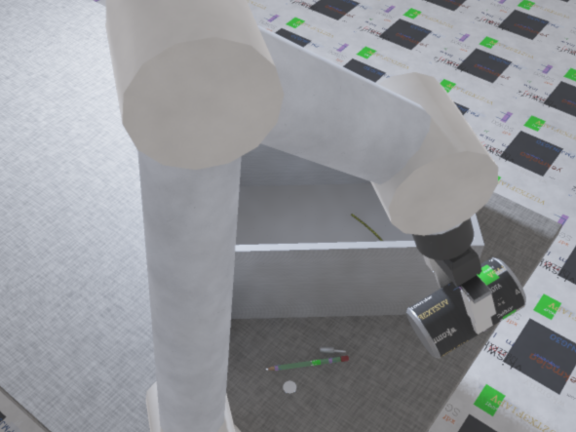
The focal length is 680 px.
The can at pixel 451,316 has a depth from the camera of 75.7 cm.
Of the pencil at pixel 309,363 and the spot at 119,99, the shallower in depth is the spot at 119,99.
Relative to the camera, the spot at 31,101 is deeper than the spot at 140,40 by 105.2 cm.
